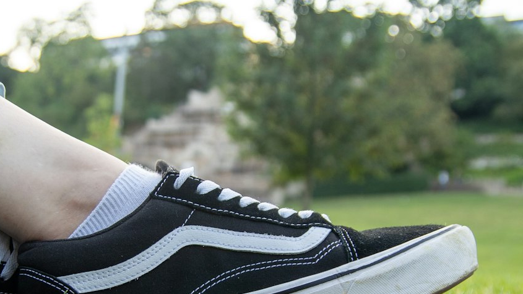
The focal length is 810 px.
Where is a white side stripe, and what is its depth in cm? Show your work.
Position in the image: (192, 239)
Edges: (60, 276), (327, 228)
Apparent span = √((327 - 60)² + (276 - 228)²) = 271 px
Physical span ≈ 16.1 cm
Distance = focal length × physical span / apparent span = 810 × 16.1 / 271 = 48.1 cm
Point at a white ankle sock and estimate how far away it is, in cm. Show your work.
Position in the image: (119, 200)
Edges: (70, 239), (155, 172)
Apparent span = √((155 - 70)² + (239 - 172)²) = 108 px
Physical span ≈ 6.4 cm
Distance = focal length × physical span / apparent span = 810 × 6.4 / 108 = 48.0 cm
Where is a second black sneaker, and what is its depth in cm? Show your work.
Position in the image: (227, 275)
Edges: (19, 289), (472, 256)
Apparent span = √((472 - 19)² + (289 - 256)²) = 454 px
Physical span ≈ 26.7 cm
Distance = focal length × physical span / apparent span = 810 × 26.7 / 454 = 47.6 cm
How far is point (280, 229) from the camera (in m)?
0.49
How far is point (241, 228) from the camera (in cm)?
48.6
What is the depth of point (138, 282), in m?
0.47
